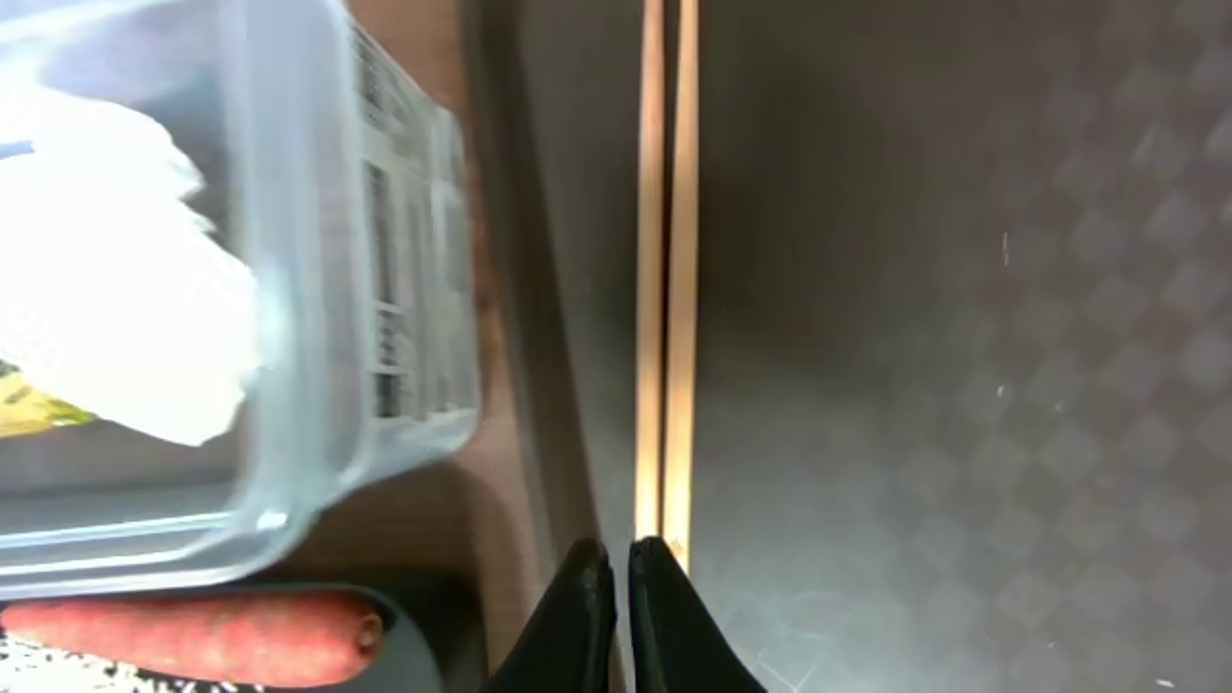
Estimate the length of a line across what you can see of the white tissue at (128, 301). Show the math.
True size ~ 9.6 cm
Edges: (128, 110), (128, 426)
Apparent size = 426 - 110 = 316 px
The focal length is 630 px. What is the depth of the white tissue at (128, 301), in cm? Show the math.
Depth = focal length * true size / apparent size = 630 * 9.6 / 316 = 19.1 cm
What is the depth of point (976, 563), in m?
0.162
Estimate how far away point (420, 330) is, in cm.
15.0
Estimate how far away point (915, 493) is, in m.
0.166
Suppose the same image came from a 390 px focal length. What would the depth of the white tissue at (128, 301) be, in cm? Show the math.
Depth = focal length * true size / apparent size = 390 * 9.6 / 316 = 11.8 cm
